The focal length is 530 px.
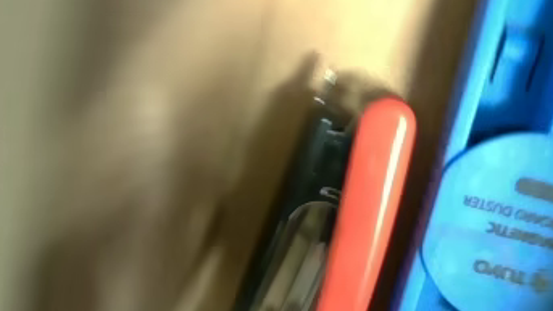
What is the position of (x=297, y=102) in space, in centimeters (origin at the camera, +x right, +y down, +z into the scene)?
(0.7, -1.6, 16.4)

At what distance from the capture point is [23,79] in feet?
0.59

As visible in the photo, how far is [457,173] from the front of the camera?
0.435 feet

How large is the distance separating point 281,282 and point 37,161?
0.307ft

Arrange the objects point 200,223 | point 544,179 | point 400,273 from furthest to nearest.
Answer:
point 200,223
point 400,273
point 544,179

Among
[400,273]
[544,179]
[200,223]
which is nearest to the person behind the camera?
[544,179]

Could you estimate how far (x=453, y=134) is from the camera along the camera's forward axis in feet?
0.44

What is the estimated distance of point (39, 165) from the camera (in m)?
0.18

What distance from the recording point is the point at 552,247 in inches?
5.13

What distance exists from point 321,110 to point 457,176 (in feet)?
0.14

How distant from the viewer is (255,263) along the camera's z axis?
16.6 cm

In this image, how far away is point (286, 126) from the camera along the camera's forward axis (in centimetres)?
16.5

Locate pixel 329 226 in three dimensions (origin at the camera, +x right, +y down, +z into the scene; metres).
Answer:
(0.016, 0.021, 0.153)

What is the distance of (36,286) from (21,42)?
85mm

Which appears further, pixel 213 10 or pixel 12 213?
pixel 12 213

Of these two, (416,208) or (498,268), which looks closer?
(498,268)

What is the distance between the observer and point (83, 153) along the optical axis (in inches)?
7.15

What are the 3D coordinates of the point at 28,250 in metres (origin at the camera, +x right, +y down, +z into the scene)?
(-0.088, 0.034, 0.191)

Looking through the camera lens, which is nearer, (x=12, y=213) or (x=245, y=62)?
(x=245, y=62)

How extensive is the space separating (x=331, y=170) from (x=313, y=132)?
1.2 cm

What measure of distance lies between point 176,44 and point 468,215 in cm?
10.2

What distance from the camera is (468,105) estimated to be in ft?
0.43

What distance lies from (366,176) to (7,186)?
0.13m
